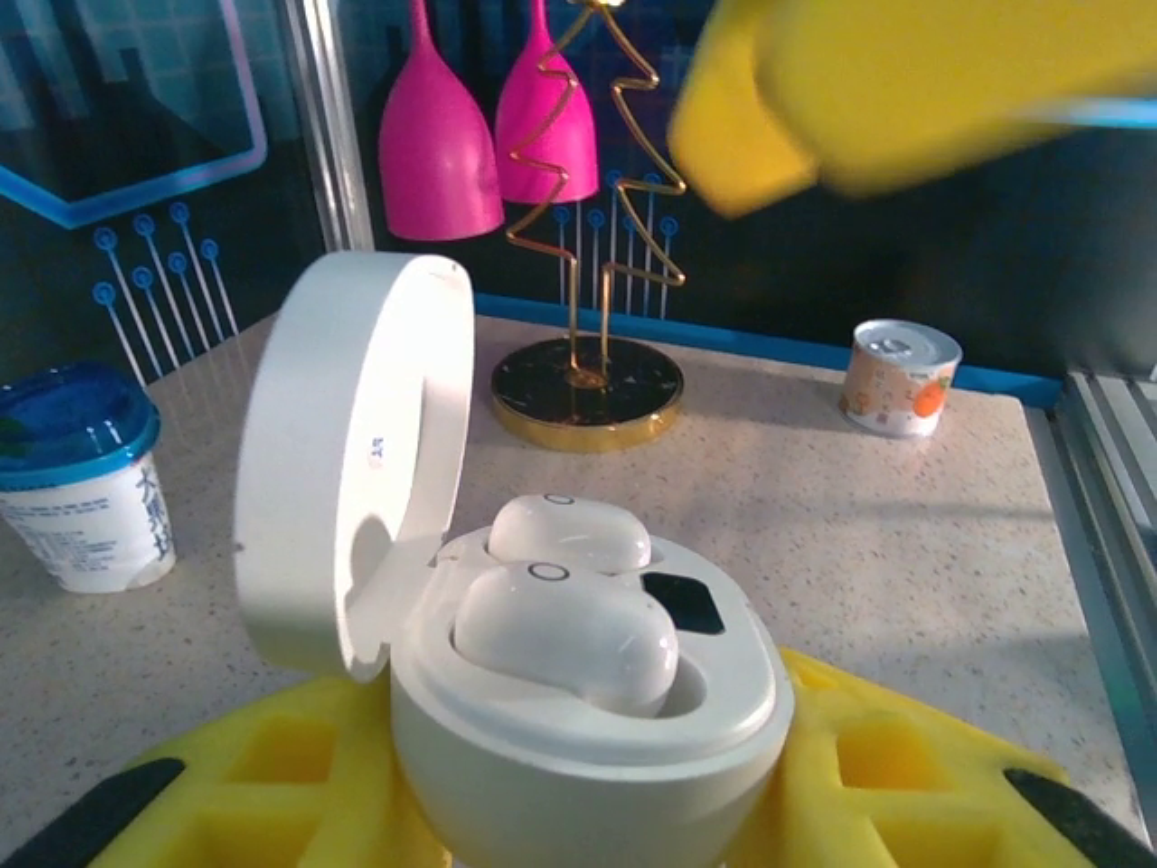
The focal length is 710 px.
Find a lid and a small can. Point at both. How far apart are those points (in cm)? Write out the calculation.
Lid: pixel (346, 471), depth ≈ 5.0 cm
Small can: pixel (903, 378), depth ≈ 50.2 cm
Gap in the image plane ≈ 25.2 cm
Depth gap = 50.2 - 5.0 = 45.2 cm
Straight-line distance = sqrt(gap in the image plane^2 + depth gap^2) = sqrt(25.2^2 + 45.2^2) = 51.8 cm
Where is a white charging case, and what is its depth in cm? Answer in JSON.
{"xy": [588, 742], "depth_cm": 5.2}
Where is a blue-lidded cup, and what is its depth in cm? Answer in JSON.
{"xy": [73, 478], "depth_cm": 34.3}
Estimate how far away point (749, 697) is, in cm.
6.1
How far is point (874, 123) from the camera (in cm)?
6.0
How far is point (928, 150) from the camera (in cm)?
5.9
